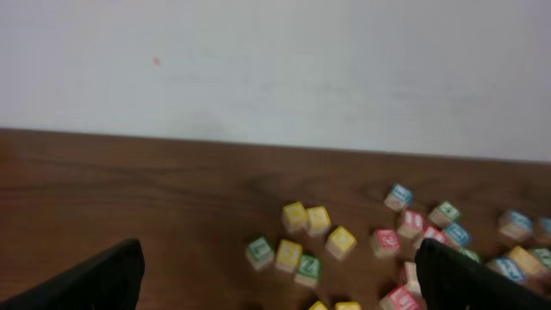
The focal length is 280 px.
Depth estimate for the block located at 339,245, please. Answer in cm. Somewhere near 40.5 cm.
Does the yellow cube located at 318,215 lie closer than 20 cm to the tips of the claw? nope
Looking at the gripper, is the block located at 339,245 off to its left or its right? Right for the block located at 339,245.
